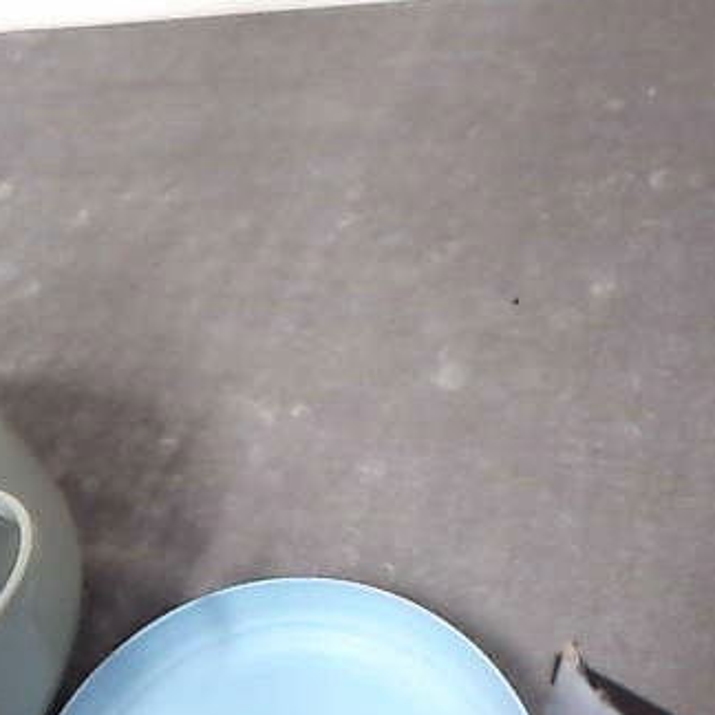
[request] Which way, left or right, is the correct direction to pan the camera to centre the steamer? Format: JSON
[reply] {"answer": "left"}
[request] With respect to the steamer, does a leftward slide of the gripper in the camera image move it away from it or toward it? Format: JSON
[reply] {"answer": "toward it"}
